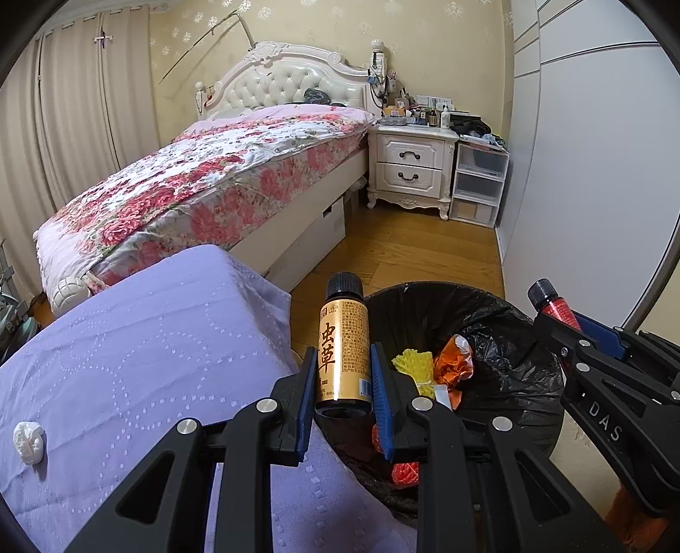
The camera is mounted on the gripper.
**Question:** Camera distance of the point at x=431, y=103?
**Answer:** about 1.52m

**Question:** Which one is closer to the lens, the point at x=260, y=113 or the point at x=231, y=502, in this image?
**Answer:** the point at x=231, y=502

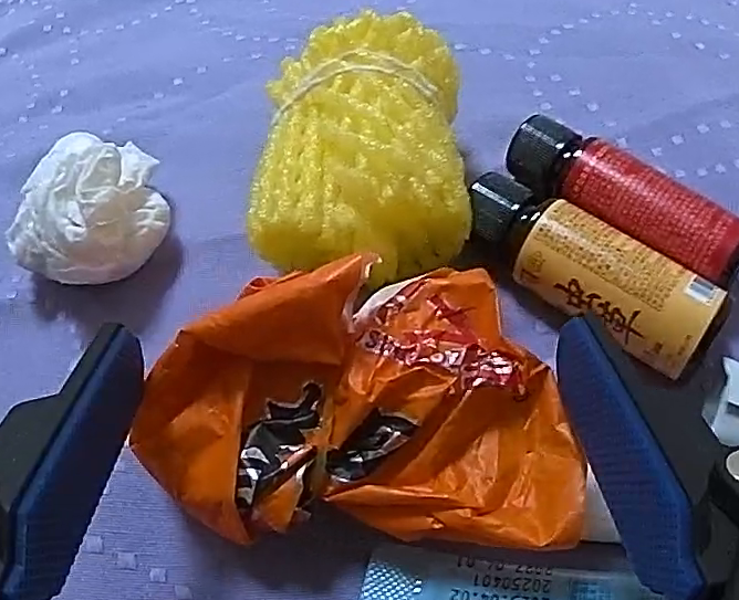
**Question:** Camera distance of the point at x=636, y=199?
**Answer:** about 0.16m

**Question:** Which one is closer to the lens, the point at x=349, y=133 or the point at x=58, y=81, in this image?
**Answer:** the point at x=349, y=133

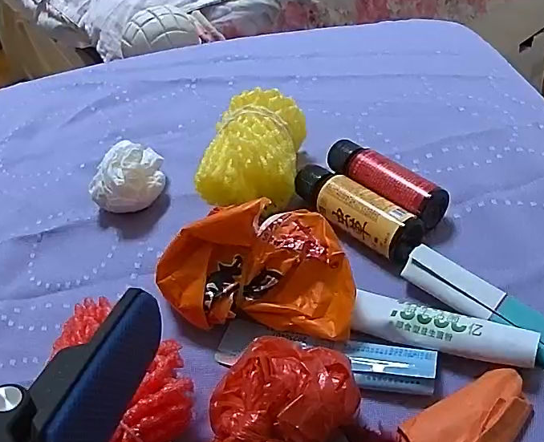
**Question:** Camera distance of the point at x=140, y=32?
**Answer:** about 0.49m

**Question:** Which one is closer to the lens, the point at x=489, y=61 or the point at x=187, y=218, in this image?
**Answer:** the point at x=187, y=218

